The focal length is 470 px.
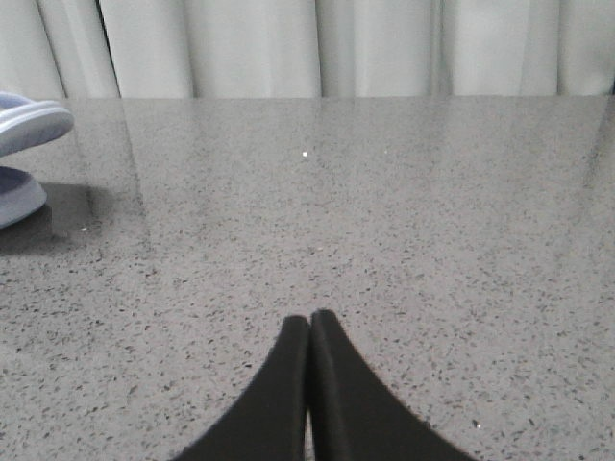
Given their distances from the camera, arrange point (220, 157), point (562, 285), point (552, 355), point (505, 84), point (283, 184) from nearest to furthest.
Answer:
1. point (552, 355)
2. point (562, 285)
3. point (283, 184)
4. point (220, 157)
5. point (505, 84)

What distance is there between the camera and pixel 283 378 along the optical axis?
83 mm

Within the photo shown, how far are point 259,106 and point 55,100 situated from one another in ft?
0.911

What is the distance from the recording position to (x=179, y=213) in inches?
12.92

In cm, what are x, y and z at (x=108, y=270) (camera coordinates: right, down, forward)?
(-11.5, 2.8, 26.7)

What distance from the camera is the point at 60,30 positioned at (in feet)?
1.962

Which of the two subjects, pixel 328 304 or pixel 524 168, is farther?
pixel 524 168

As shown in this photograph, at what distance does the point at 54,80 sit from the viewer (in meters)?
0.626

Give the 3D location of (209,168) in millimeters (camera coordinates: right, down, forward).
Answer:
(-87, -44, 401)

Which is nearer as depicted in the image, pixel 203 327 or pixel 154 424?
pixel 154 424

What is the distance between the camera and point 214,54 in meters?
0.603

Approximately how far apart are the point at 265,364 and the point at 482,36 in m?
0.576

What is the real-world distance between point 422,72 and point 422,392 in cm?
48.6

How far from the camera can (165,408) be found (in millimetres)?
183

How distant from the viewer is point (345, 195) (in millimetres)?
346

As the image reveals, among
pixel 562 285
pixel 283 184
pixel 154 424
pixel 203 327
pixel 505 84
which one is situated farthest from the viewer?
pixel 505 84

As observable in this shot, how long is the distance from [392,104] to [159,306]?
0.412 m

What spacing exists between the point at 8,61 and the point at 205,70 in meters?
0.260

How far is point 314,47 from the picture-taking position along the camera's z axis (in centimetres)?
58.7

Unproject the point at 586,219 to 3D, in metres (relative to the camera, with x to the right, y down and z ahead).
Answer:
(0.177, -0.001, 0.305)

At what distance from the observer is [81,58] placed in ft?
2.009

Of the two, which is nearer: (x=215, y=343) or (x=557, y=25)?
(x=215, y=343)

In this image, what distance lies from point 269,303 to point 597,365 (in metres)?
0.147
